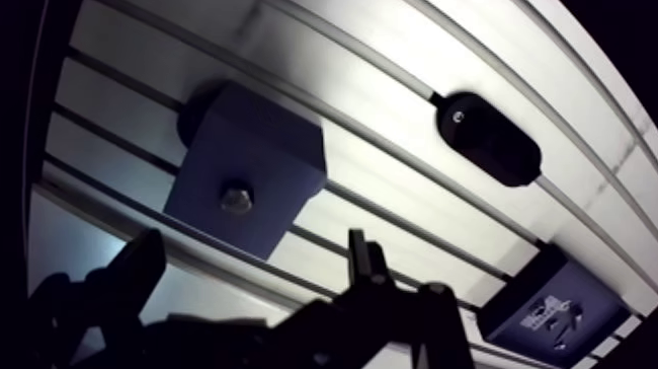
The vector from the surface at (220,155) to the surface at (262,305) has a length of 19.2 cm.
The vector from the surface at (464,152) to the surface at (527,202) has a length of 10.0 cm.
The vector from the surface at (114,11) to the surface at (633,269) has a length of 61.2 cm.
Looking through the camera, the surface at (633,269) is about 37.9 cm away.
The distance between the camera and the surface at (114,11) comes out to 22.5 cm.
